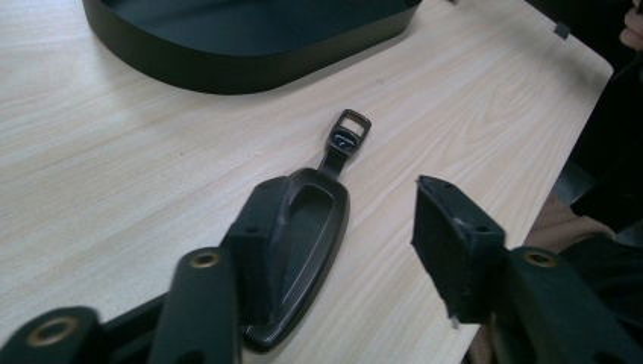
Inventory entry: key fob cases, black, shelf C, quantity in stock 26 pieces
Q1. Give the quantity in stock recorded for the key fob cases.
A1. 26 pieces

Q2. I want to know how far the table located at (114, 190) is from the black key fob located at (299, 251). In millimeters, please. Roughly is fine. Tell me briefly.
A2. ~89 mm

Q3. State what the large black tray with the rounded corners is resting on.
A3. The black tray is resting on a light wood-grain table.

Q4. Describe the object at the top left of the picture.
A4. It is a black, shallow tray-like container with rounded corners.

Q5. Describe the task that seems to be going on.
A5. A gripper seems to be getting ready to pick up a small black object that looks like a key fob case.

